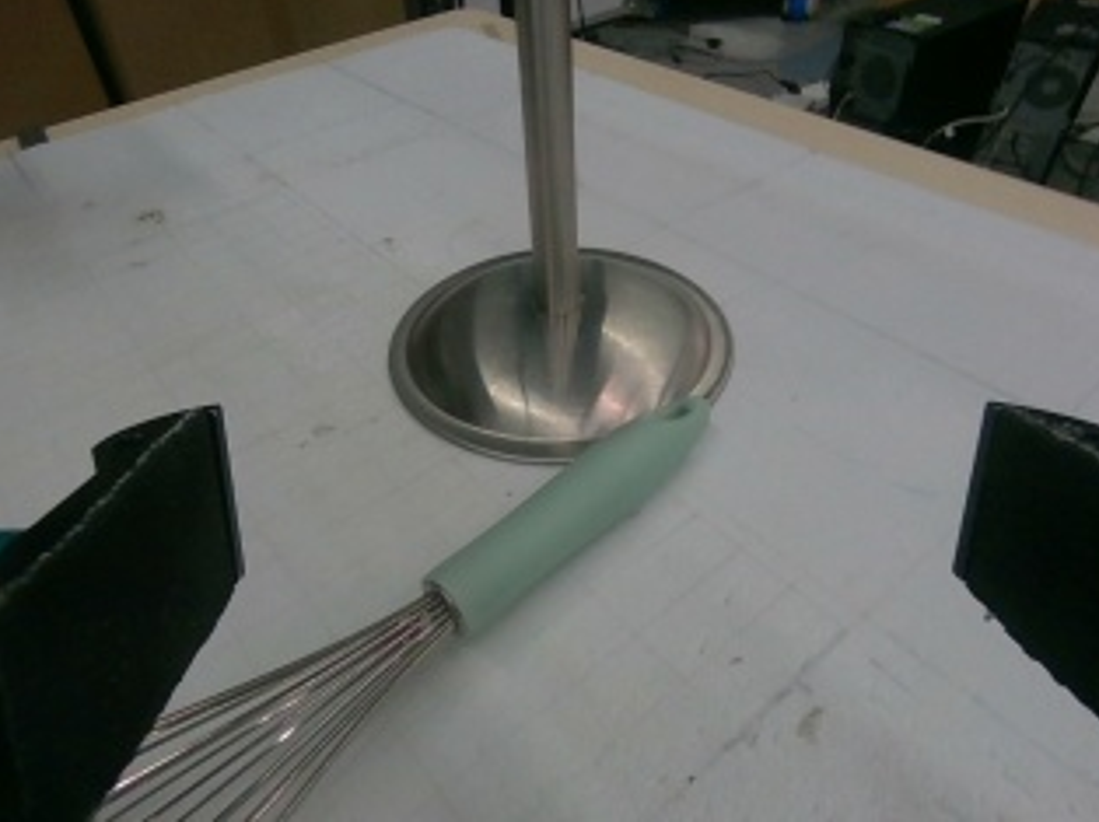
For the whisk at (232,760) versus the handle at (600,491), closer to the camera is the whisk.
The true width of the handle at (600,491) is 2.3 cm.
